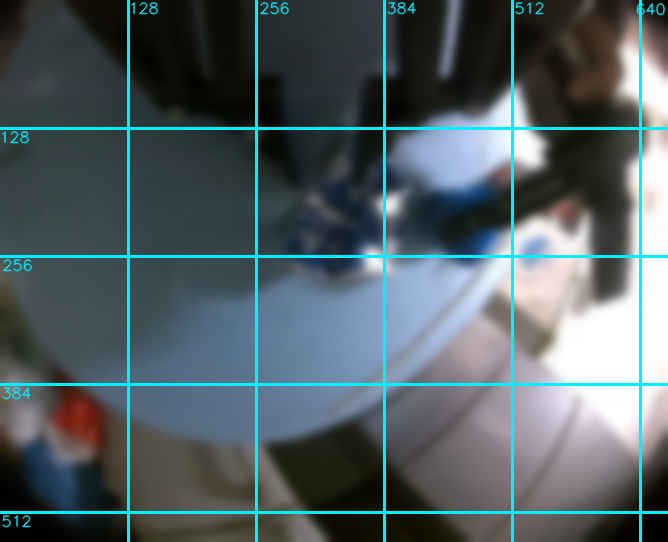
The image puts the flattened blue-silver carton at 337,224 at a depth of 12.9 cm.
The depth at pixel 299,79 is 10.1 cm.
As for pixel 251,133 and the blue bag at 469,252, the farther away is the blue bag at 469,252.
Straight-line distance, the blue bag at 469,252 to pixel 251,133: 17.3 cm.
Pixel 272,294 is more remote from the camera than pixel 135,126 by 9.0 cm.
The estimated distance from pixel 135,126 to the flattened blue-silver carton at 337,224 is 10.7 cm.
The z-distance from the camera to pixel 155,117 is 7.6 cm.
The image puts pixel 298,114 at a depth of 11.1 cm.
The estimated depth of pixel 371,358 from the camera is 31.8 cm.
